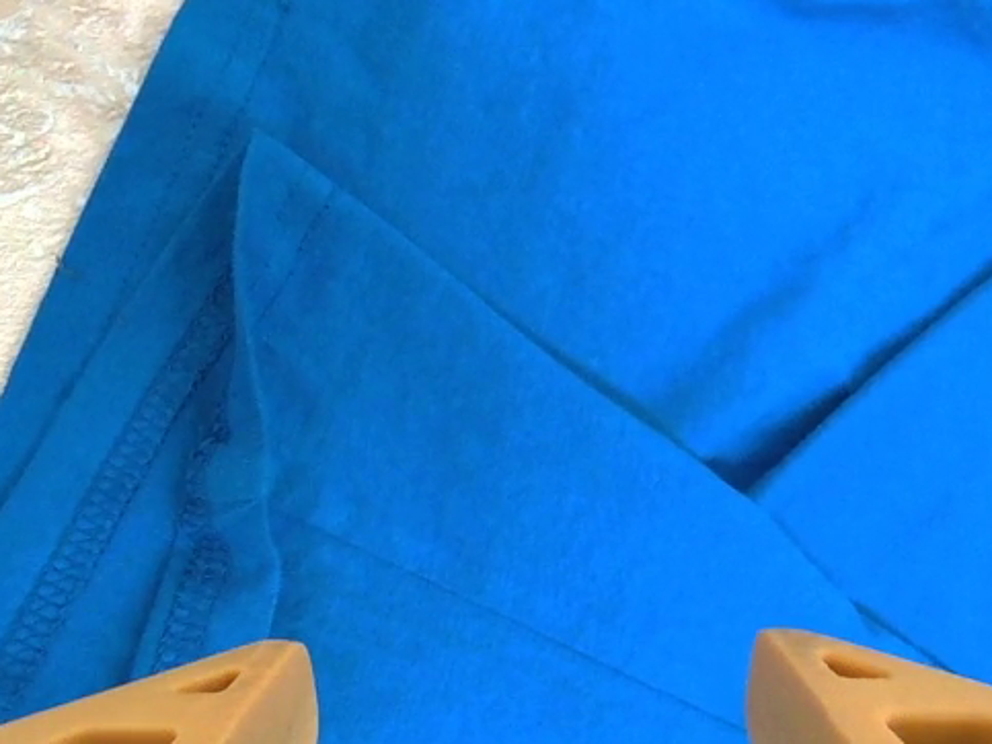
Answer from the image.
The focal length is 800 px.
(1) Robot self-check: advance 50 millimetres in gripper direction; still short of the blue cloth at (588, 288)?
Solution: Yes.
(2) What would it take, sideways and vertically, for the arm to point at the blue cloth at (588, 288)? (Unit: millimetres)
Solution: Right 16 millimetres, then up 5 millimetres.
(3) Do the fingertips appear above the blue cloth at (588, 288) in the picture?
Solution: No.
